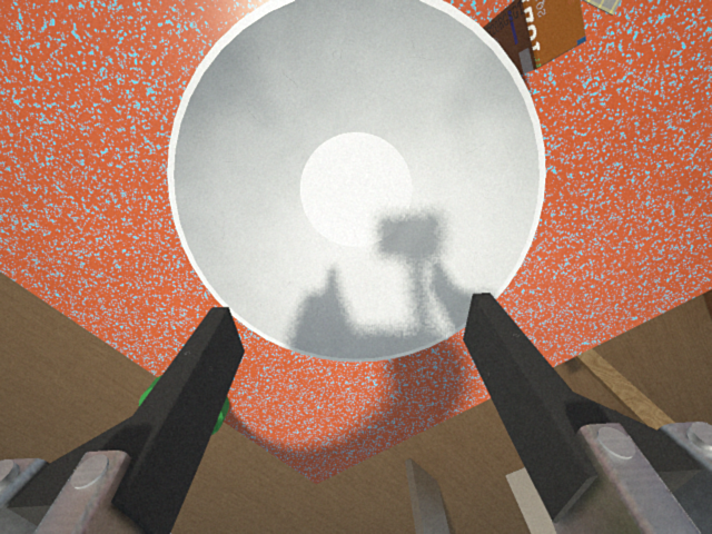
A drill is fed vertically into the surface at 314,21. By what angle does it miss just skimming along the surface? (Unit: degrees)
25 degrees
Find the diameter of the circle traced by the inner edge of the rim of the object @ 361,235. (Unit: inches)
7.3 inches
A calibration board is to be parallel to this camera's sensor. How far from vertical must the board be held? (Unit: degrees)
65 degrees
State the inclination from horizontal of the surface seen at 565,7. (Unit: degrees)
0 degrees
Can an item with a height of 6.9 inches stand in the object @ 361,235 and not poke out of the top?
no
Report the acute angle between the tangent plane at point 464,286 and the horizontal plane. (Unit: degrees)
62 degrees
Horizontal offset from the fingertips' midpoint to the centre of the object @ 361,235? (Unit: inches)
0.5 inches
